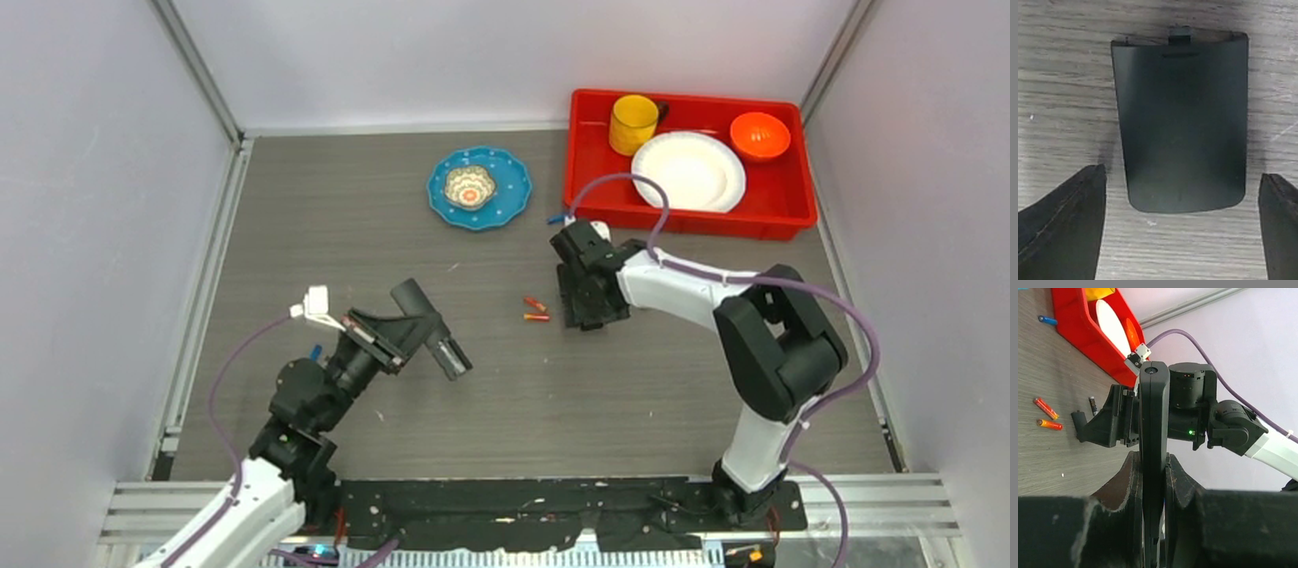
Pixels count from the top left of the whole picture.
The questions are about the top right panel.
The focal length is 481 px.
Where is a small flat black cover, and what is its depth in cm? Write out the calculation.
Location: (1181, 120)
Edge pixels: (1118, 120), (1247, 120)
Size in pixels = 1247 - 1118 = 129 px
True size ≈ 3.8 cm
Depth = focal length * true size / size in pixels = 481 * 3.8 / 129 = 14.2 cm
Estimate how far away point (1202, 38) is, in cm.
13.5
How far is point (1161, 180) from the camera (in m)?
0.150
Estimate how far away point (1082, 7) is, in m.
0.130
